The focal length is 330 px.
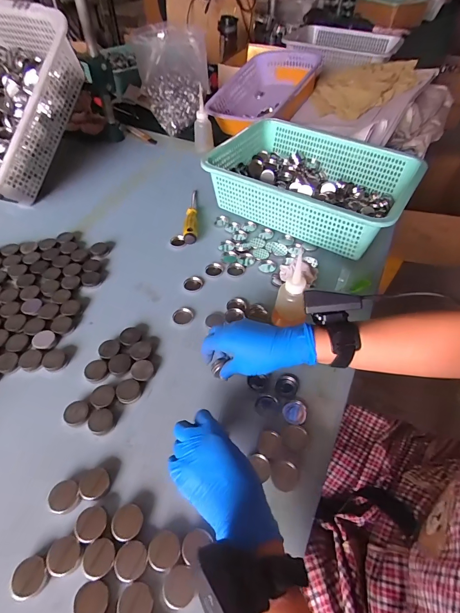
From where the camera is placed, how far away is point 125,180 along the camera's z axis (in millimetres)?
1027

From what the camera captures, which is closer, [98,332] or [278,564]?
[278,564]

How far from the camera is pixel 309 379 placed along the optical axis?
0.48 metres

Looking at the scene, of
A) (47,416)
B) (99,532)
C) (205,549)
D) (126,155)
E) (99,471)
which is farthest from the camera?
(126,155)

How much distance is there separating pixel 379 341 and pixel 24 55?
1.00m

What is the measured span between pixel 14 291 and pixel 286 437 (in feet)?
1.71

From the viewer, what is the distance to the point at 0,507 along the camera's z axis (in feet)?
1.25

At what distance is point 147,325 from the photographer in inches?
21.84

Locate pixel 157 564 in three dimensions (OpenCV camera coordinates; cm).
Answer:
(-7.7, 27.2, 34.4)

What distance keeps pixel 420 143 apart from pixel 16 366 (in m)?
1.06

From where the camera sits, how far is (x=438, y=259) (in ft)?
4.01

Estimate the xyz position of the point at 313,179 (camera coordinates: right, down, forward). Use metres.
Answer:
(0.210, -0.318, 0.819)

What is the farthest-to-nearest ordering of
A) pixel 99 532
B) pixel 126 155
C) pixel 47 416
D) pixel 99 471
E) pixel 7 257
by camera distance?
pixel 126 155 → pixel 7 257 → pixel 47 416 → pixel 99 471 → pixel 99 532

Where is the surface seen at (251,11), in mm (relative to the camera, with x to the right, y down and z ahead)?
(94, -1290, 1426)

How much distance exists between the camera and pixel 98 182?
101.8cm

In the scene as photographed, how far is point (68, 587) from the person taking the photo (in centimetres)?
34.0

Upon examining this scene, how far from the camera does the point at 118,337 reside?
1.716 feet

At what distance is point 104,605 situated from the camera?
0.32 metres

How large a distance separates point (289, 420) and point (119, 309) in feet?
1.10

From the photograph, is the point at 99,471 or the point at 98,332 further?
the point at 98,332

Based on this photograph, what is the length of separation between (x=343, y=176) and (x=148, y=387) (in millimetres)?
673

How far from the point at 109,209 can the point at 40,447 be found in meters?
0.80
